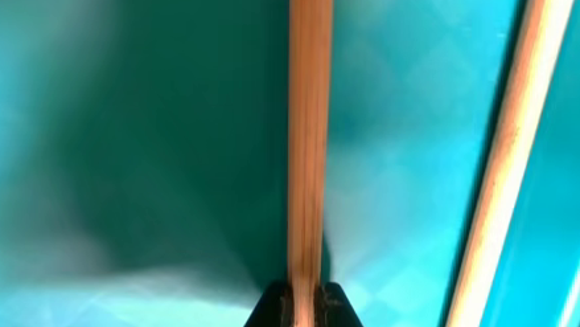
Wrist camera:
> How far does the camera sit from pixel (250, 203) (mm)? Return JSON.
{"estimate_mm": 86}
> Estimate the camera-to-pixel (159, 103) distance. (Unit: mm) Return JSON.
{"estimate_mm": 75}
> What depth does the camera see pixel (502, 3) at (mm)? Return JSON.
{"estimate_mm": 75}
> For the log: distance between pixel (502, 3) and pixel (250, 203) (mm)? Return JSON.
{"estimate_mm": 60}
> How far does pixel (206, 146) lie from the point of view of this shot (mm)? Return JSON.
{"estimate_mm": 79}
